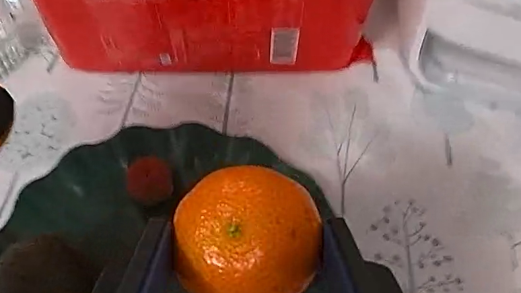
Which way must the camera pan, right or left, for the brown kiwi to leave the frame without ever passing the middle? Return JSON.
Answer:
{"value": "right"}
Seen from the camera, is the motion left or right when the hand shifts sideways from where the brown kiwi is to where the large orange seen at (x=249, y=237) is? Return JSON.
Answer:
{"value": "right"}
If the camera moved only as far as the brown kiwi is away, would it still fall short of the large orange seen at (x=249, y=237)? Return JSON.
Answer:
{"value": "no"}
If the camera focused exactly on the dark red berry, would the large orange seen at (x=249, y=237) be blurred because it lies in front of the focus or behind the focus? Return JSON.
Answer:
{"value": "in front of the focus"}
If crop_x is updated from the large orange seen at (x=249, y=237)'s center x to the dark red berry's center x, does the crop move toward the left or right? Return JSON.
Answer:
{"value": "left"}
